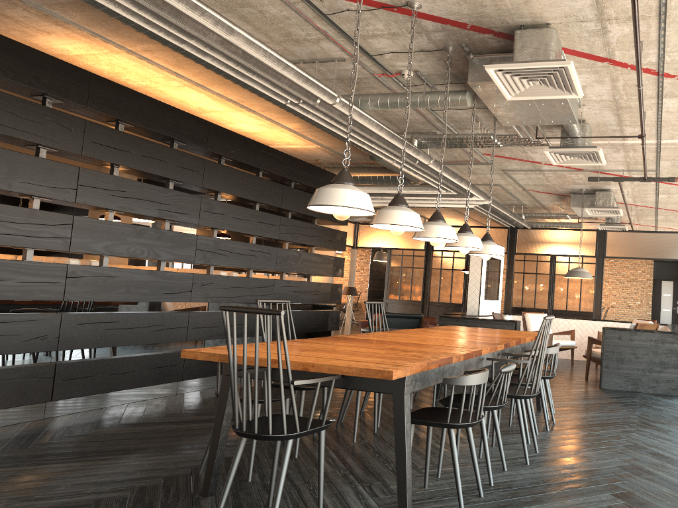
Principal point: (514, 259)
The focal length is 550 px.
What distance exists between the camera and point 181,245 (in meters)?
5.33

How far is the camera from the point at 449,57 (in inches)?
179

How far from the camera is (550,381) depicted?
782cm

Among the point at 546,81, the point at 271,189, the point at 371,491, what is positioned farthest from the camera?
the point at 271,189

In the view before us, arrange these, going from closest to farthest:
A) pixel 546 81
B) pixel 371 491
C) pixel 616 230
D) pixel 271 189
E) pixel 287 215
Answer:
pixel 371 491
pixel 546 81
pixel 271 189
pixel 287 215
pixel 616 230

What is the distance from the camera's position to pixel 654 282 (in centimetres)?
1851

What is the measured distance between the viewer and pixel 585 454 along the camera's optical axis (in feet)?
13.7

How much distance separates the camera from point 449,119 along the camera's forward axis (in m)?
6.18

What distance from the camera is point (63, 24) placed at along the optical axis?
438cm

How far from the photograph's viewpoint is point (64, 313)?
14.2ft

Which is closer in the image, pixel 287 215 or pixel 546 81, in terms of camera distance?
pixel 546 81

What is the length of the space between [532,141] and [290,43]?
2.68 metres

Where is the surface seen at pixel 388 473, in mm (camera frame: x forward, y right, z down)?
(3458, -783, 1343)

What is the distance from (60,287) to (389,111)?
3.33 m

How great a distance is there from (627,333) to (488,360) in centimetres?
392

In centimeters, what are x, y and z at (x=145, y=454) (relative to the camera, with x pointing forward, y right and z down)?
(353, -236, 125)

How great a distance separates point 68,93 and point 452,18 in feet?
10.0

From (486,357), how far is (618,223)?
757 cm

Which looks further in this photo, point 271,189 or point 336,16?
point 271,189

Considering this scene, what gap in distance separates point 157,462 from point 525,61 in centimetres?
349

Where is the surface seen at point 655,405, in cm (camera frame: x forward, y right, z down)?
(643, 166, 170)

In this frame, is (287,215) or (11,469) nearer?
(11,469)

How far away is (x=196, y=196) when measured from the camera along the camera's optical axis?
215 inches
